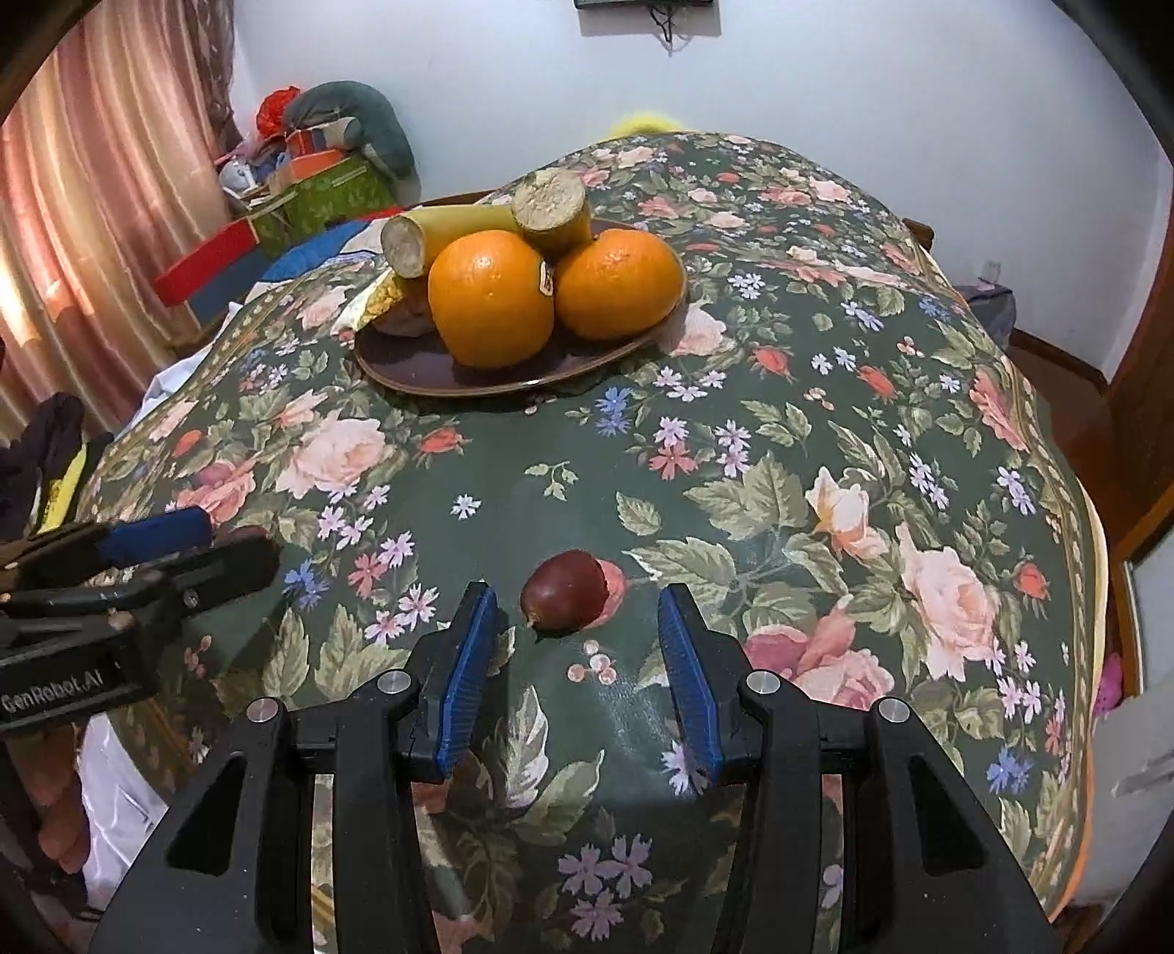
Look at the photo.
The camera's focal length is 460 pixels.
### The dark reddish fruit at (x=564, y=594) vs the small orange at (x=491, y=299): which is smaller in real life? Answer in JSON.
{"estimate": "dark reddish fruit"}

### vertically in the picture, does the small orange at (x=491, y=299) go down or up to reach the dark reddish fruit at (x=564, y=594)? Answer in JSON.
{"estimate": "down"}

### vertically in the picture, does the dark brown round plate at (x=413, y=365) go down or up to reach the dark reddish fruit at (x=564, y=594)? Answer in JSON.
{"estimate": "down"}

